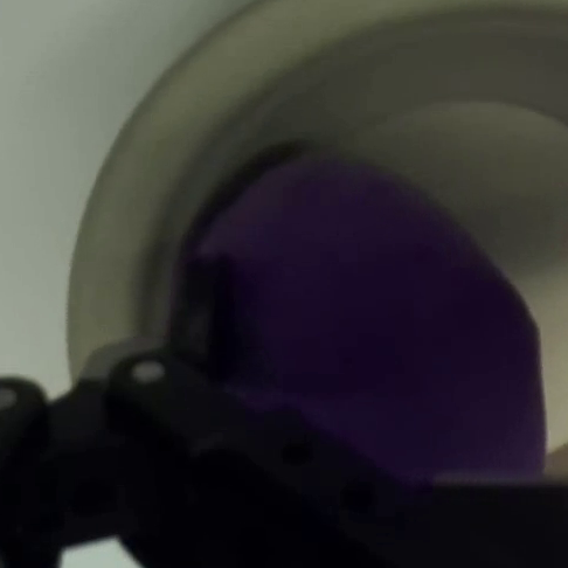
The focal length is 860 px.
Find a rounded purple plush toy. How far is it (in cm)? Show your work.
Location: (379, 321)
Endpoints: (204, 231), (543, 400)
Size in the image = √((543 − 204)² + (400 − 231)²) = 379 px
Actual size ≈ 6.8 cm
Depth = focal length × actual size ÷ size in the image = 860 × 6.8 ÷ 379 = 15.4 cm
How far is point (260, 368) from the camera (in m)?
0.143
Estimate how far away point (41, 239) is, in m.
0.201
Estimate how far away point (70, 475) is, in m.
0.112
